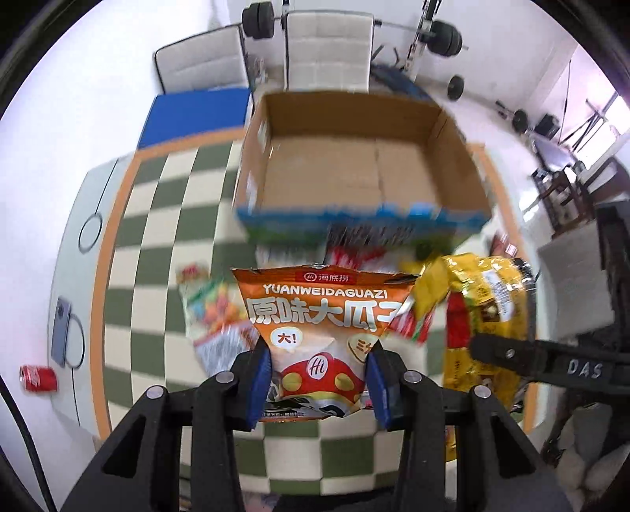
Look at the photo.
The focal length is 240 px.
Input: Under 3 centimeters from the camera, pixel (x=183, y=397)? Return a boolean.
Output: False
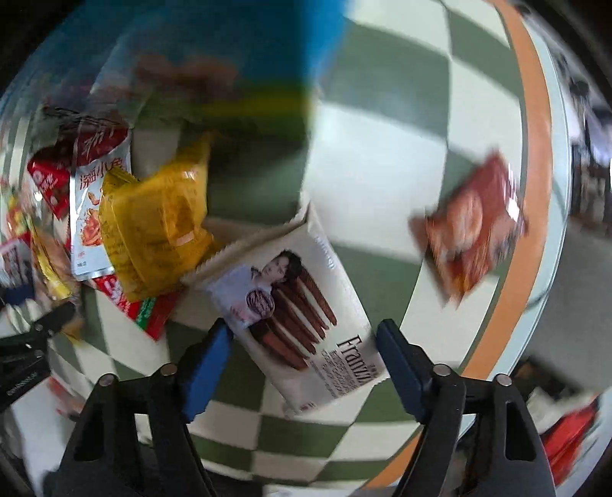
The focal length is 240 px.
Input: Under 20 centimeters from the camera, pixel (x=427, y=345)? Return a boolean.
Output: True
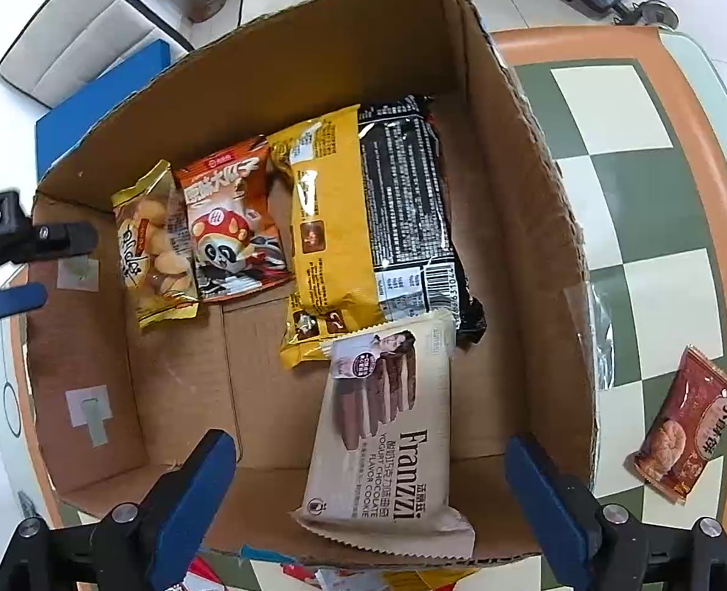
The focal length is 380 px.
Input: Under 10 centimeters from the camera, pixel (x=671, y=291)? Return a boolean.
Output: False
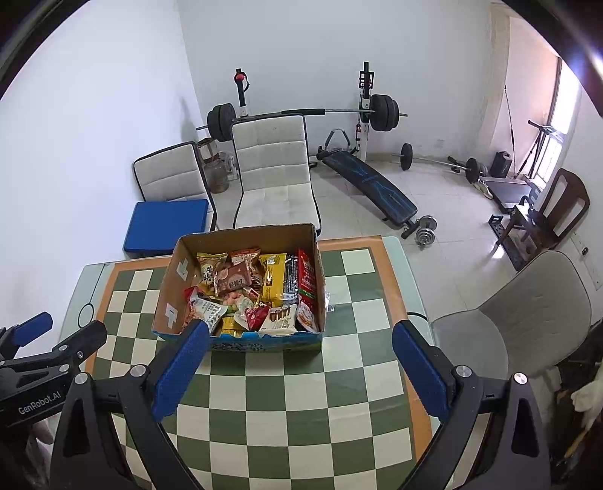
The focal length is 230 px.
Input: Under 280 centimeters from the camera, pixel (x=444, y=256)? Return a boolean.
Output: True
